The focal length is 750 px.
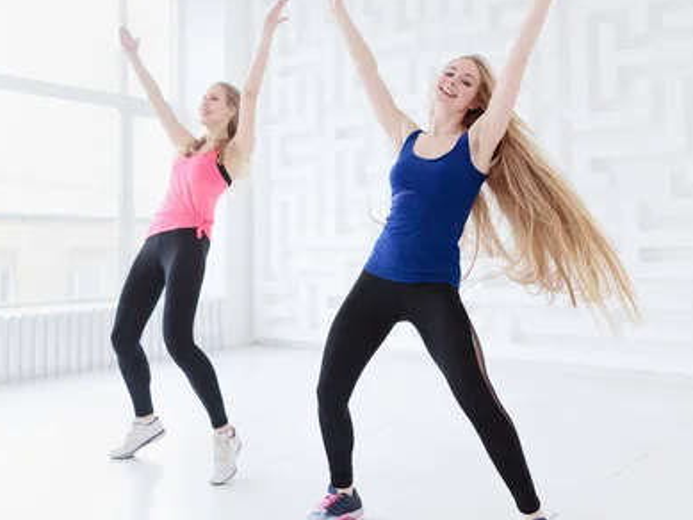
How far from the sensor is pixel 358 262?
4432 millimetres

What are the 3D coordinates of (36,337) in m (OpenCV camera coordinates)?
(-1.54, 0.39, 3.62)

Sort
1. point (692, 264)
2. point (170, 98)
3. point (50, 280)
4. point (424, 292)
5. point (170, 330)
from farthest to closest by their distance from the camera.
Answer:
1. point (170, 98)
2. point (50, 280)
3. point (692, 264)
4. point (170, 330)
5. point (424, 292)

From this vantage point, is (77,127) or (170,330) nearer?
(170,330)

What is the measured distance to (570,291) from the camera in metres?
1.86

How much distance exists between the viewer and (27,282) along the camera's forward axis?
4.02m

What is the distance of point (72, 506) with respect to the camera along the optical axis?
183 centimetres

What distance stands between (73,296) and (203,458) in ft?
7.58

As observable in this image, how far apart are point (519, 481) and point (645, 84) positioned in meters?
2.62

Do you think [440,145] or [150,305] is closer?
[440,145]

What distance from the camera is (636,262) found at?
3626 mm

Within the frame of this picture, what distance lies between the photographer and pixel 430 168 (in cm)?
168

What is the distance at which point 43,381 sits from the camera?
353cm

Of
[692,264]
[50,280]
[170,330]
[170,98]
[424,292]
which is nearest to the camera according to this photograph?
[424,292]

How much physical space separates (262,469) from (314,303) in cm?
245

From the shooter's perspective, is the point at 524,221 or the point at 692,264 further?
the point at 692,264

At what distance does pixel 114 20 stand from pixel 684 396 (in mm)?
3711

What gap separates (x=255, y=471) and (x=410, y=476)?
1.47ft

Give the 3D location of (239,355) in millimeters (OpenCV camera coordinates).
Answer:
(-643, 571, 4458)

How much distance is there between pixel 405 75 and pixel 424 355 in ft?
5.17

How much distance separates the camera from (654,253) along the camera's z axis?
3.60 metres

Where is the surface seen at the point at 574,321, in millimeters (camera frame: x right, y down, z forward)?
(1117, 302, 3805)

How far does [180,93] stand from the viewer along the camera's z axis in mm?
4974
